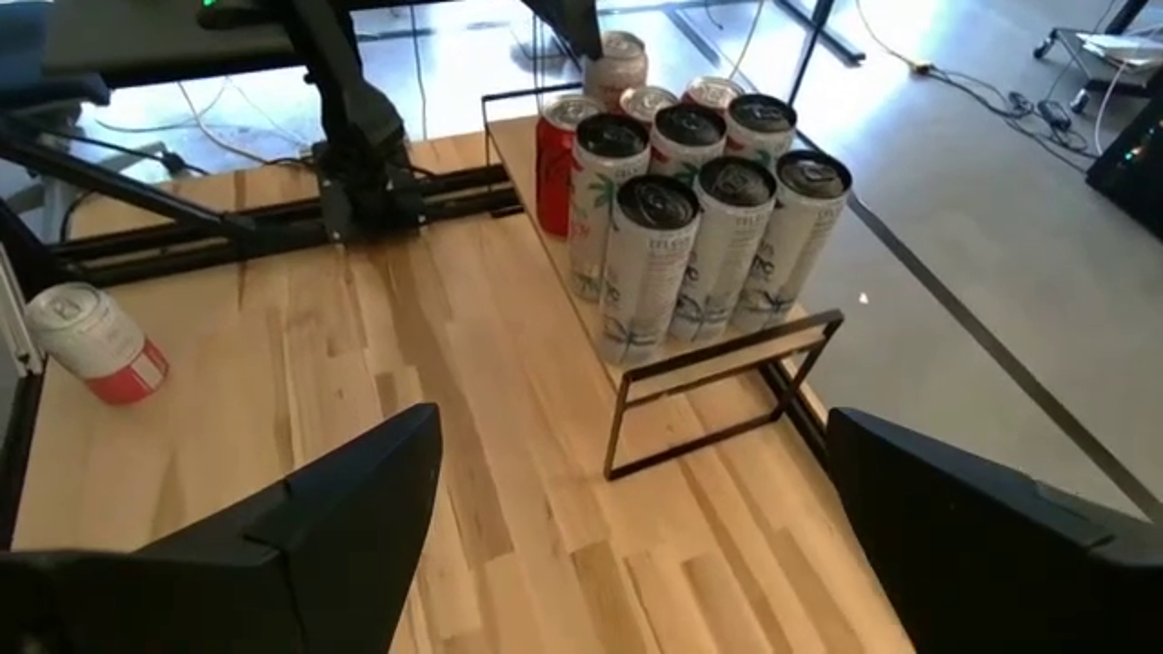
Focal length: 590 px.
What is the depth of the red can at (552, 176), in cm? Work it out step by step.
Physical size: about 12.4 cm
Endpoints: (539, 223), (575, 96)
Size in the image = sqrt((575 - 539)^2 + (223 - 96)^2) = 132 px
Distance from the camera = focal length * physical size / size in the image = 590 * 12.4 / 132 = 55.4 cm
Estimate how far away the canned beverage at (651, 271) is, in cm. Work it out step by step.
Physical size: about 5.3 cm
Endpoints: (606, 263), (681, 277)
Size in the image = sqrt((681 - 606)^2 + (277 - 263)^2) = 76 px
Distance from the camera = focal length * physical size / size in the image = 590 * 5.3 / 76 = 41.1 cm
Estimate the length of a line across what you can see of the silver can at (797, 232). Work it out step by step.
Physical size: about 14.3 cm
Endpoints: (771, 324), (820, 153)
Size in the image = sqrt((820 - 771)^2 + (324 - 153)^2) = 178 px
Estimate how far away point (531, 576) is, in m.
0.519
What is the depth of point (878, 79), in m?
2.897
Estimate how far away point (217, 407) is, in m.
0.597
